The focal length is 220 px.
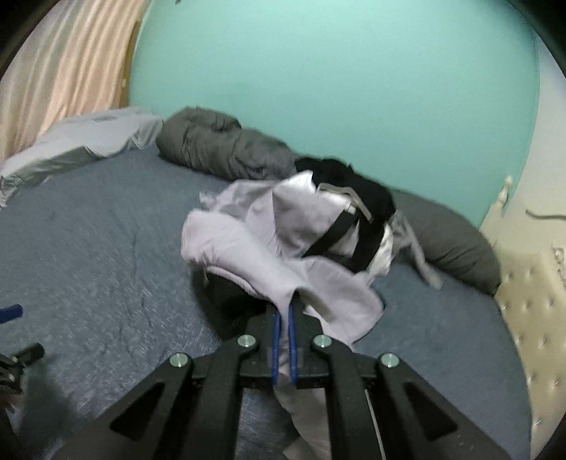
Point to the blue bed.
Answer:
(88, 248)

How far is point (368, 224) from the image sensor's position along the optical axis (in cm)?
55.0

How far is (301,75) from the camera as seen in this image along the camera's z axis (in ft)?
2.784

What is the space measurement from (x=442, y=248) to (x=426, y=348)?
1.429 feet

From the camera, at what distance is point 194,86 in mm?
1002

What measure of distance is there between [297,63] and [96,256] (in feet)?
3.789

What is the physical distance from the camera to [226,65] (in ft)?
2.953

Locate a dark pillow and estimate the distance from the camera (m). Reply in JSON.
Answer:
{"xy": [453, 244], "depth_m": 0.657}

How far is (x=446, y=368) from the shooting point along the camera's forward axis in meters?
0.357

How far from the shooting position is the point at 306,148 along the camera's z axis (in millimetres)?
1032

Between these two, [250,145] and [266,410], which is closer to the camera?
[266,410]

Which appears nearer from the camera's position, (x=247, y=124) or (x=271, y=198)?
(x=271, y=198)

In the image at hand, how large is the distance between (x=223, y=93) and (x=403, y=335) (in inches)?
53.91

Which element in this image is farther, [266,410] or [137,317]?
[137,317]

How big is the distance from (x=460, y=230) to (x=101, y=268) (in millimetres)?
1177

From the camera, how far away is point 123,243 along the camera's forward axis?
1.361ft

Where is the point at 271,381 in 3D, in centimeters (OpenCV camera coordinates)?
(-0.4, 5.0, 6.7)

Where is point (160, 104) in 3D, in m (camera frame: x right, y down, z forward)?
(-0.861, -0.975, 1.111)

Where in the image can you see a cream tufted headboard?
[524, 308]

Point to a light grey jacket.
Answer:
[248,244]

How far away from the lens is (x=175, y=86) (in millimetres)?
1024
